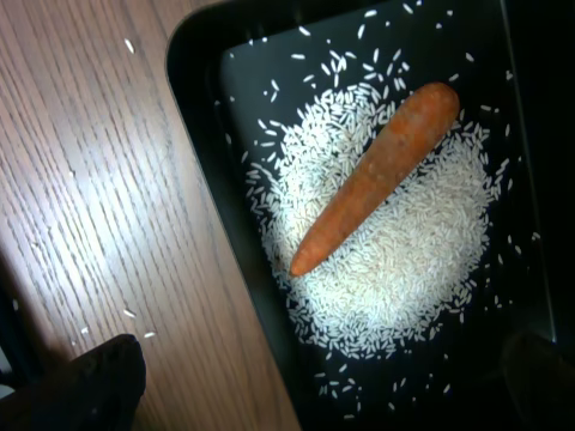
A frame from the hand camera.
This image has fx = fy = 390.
<question>The spot at 5,53 further away than the spot at 464,329? Answer yes or no.</question>
<answer>no</answer>
<question>Give the depth of the spot at 506,196 relative to the camera. [mm]</question>
<answer>225 millimeters</answer>
<question>Camera distance of the spot at 103,141 (mm)?</question>
<answer>216 millimeters</answer>
<question>please estimate depth for the spot at 283,252
[mm]</question>
<answer>230 millimeters</answer>
<question>What is the Euclidean distance between the spot at 506,196 and the spot at 103,141 (mm)?</question>
<answer>233 millimeters</answer>
<question>Estimate how far the spot at 283,252 lies from the spot at 5,53 in the physical scene. [mm]</question>
<answer>173 millimeters</answer>
<question>depth of the spot at 200,310
[mm]</question>
<answer>243 millimeters</answer>
